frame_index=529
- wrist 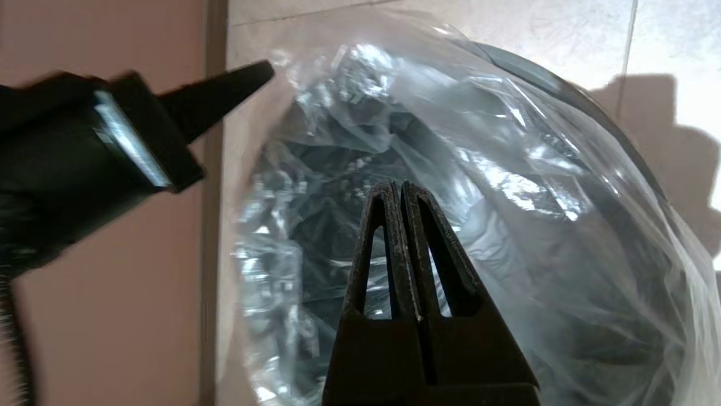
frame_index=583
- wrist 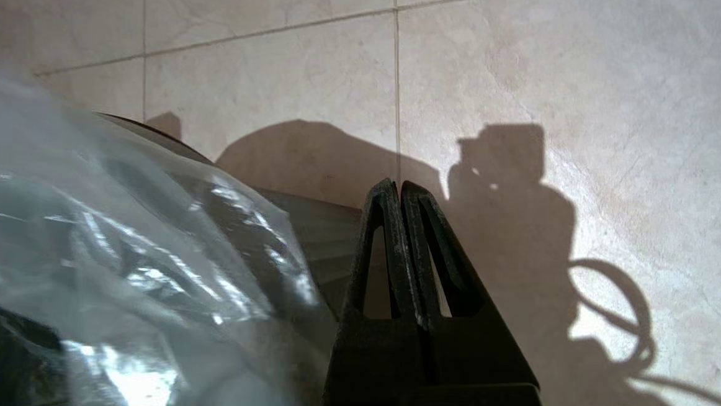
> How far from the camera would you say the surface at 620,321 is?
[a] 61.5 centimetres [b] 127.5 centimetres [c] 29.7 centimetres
[c] 29.7 centimetres
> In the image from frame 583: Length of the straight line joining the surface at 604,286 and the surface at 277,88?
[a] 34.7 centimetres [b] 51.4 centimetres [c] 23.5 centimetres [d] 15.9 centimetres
[a] 34.7 centimetres
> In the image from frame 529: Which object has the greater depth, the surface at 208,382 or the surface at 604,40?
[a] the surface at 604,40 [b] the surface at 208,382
[b] the surface at 208,382
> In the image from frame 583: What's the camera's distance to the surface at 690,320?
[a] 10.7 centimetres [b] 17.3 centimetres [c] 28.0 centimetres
[c] 28.0 centimetres
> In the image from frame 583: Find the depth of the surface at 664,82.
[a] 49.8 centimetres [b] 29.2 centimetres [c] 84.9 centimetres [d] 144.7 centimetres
[b] 29.2 centimetres
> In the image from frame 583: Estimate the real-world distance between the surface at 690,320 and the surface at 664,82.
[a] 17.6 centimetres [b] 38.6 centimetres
[a] 17.6 centimetres
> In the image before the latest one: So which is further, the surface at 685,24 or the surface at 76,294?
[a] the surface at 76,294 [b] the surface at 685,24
[a] the surface at 76,294
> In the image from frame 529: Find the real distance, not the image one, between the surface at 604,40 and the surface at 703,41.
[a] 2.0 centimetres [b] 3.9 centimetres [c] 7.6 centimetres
[c] 7.6 centimetres
